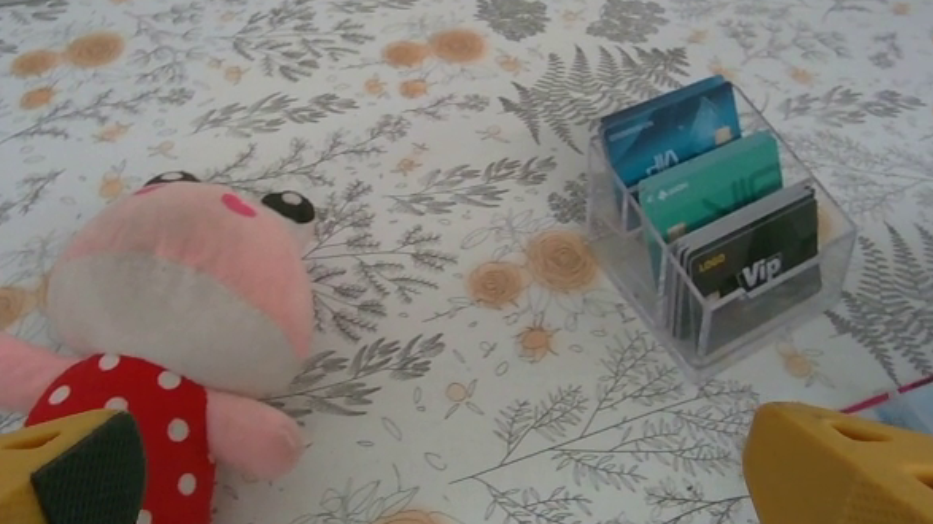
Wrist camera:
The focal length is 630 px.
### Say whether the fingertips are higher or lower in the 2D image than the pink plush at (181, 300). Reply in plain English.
In the 2D image, the fingertips appear lower than the pink plush at (181, 300).

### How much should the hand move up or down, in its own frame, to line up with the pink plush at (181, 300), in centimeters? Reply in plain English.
The up/down move of the end effector in its own frame that lines it up with the pink plush at (181, 300) is 6.6 cm down.

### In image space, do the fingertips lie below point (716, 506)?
No.

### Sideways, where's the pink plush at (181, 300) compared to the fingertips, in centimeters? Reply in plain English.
In the left-right direction, the pink plush at (181, 300) is displaced from the claw by 9.9 cm left.

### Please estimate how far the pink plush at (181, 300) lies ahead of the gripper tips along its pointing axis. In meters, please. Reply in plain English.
For the fingertips to be even with the pink plush at (181, 300), the arm must advance 0.132 m.

